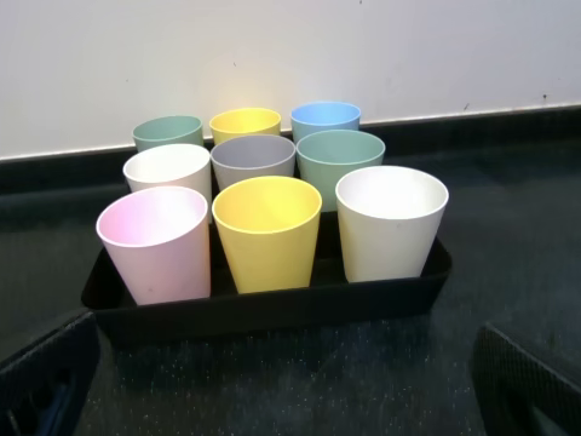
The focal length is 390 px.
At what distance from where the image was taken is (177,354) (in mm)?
269

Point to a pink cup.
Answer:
[156, 242]

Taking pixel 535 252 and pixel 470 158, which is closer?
pixel 535 252

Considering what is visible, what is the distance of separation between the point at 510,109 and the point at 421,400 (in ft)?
1.425

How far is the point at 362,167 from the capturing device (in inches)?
12.67

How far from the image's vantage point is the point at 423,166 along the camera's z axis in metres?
0.499

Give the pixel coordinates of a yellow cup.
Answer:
(266,233)

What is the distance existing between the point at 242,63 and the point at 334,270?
0.845ft

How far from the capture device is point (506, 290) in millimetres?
318

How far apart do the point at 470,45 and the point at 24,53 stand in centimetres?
50.1

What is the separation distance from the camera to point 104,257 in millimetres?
305

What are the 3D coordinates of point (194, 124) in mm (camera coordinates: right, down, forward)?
(-105, -102, 420)

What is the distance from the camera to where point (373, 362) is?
26.3 cm

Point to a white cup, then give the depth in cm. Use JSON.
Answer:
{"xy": [391, 223], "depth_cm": 25.0}

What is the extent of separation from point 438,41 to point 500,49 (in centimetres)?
8.1

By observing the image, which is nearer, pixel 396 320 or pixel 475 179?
pixel 396 320

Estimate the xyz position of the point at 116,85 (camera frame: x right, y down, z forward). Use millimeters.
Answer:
(-194, -148, 424)

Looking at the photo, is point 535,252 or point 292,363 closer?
point 292,363

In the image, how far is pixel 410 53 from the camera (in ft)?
1.544

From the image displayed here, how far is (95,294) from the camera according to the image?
27.9cm
